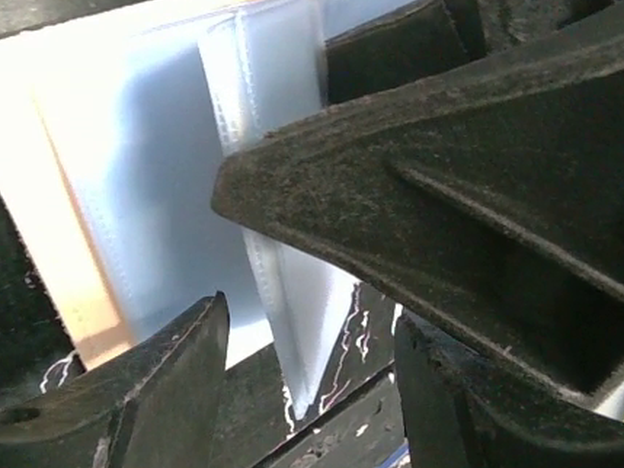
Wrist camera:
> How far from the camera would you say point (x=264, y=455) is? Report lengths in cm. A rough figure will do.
Depth: 23 cm.
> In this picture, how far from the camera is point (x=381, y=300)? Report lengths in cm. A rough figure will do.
Point (x=381, y=300) sits about 24 cm away.
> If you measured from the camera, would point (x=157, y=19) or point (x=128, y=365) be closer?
That would be point (x=128, y=365).
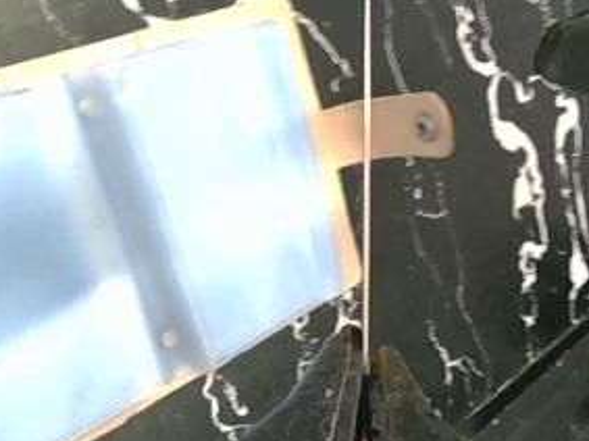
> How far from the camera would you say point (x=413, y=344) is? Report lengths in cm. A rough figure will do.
Depth: 32 cm.
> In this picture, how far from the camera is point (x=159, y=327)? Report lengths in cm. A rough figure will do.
Point (x=159, y=327) sits about 25 cm away.
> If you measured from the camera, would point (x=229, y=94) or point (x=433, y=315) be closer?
That would be point (x=229, y=94).
